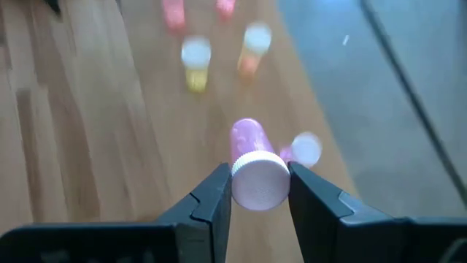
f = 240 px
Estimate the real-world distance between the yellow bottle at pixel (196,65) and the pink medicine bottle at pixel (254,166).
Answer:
Close to 14.7 centimeters.
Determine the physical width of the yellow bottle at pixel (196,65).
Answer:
Roughly 2.3 centimeters.
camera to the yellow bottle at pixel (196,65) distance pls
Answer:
Roughly 21.4 centimeters.
